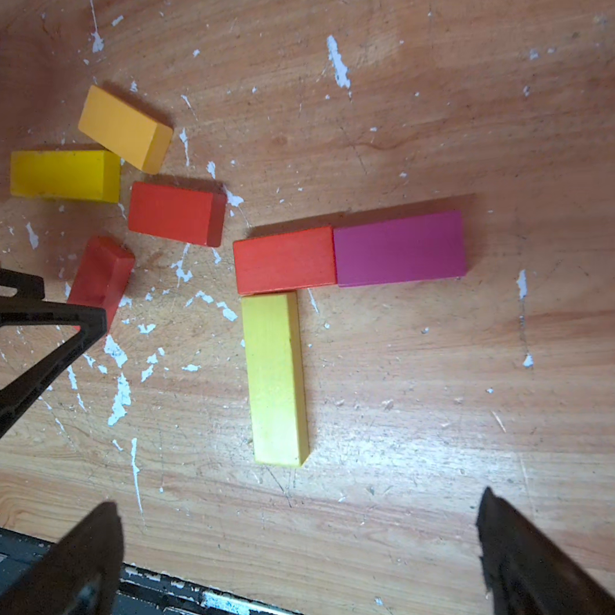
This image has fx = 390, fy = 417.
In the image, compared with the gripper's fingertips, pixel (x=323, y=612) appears lower.
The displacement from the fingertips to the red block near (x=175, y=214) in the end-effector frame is 77 mm left, 27 mm up and 166 mm forward.
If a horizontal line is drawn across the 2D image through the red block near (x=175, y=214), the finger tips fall below it.
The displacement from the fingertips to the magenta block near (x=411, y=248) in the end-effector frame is 50 mm right, 26 mm up and 113 mm forward.
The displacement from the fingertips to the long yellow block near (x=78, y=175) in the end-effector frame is 148 mm left, 42 mm up and 199 mm forward.
